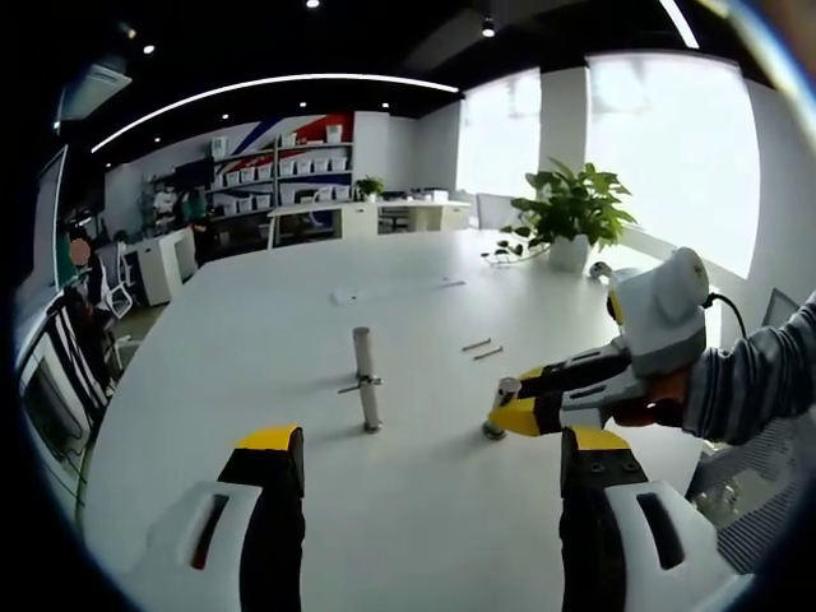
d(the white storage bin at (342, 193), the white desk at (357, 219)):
2385 millimeters
